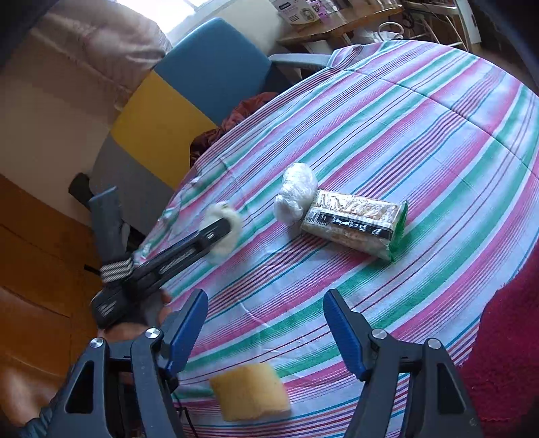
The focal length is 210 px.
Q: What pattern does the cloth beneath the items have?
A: It has stripes in purple, green, blue and white.
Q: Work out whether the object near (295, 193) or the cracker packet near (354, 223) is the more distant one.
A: The object near (295, 193).
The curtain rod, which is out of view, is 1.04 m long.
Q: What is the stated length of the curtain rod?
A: 1.04 m
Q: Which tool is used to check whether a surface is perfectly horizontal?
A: A spirit level
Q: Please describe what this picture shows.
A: A black gripper is held over a striped cloth on which a clear-wrapped packet, a whitish rounded item and a tan block-like item rest, with a chair and other furniture in the background.
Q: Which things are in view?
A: Gripper, striped cloth, wrapped packet, whitish item, tan item, chair
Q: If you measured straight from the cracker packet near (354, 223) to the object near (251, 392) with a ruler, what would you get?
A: ~178 mm.
